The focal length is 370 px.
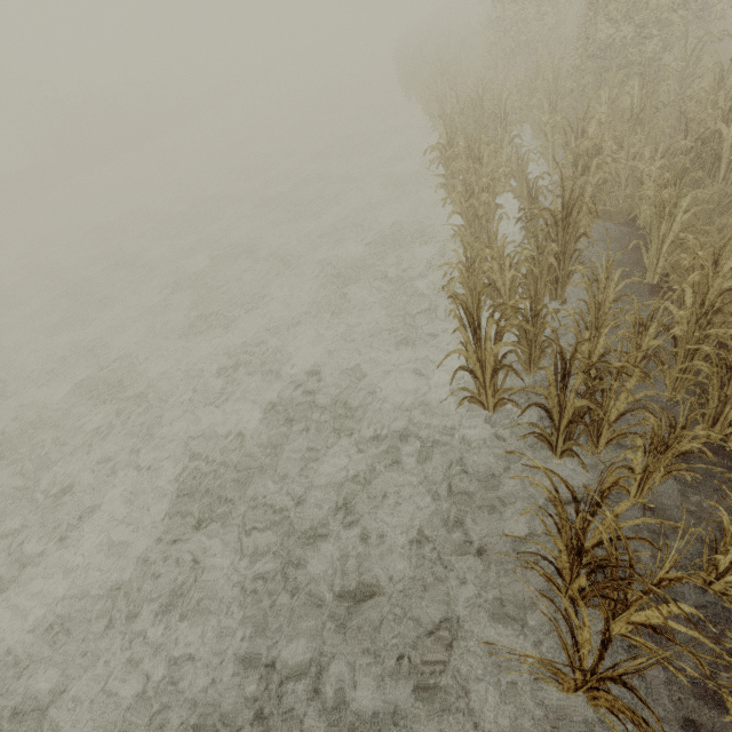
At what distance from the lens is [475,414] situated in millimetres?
4754

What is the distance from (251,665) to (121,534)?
106 inches

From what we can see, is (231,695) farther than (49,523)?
No

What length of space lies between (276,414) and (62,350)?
291 inches

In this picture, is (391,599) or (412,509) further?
(412,509)

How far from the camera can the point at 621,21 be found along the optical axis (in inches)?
408

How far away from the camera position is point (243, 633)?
370cm

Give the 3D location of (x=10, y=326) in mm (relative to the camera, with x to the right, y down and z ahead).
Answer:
(-11196, -1244, 11539)

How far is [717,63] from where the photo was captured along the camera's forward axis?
6051mm

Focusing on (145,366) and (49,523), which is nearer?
(49,523)

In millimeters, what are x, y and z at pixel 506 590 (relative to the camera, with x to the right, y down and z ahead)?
(1280, 2053, 3344)

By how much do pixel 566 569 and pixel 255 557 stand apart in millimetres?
3289

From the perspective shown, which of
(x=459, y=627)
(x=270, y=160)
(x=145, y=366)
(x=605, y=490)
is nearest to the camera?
(x=605, y=490)

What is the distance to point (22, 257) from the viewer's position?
17734 millimetres

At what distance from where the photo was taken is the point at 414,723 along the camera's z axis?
9.57 ft

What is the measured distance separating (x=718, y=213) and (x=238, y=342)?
865 cm

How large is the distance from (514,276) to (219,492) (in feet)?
16.5

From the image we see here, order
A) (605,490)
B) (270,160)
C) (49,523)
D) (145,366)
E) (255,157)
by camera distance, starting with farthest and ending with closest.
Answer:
(255,157)
(270,160)
(145,366)
(49,523)
(605,490)

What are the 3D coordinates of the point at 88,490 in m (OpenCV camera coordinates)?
(-4.30, 1.92, 5.67)

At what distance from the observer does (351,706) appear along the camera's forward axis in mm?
3094

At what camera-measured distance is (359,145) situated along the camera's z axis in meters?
15.7
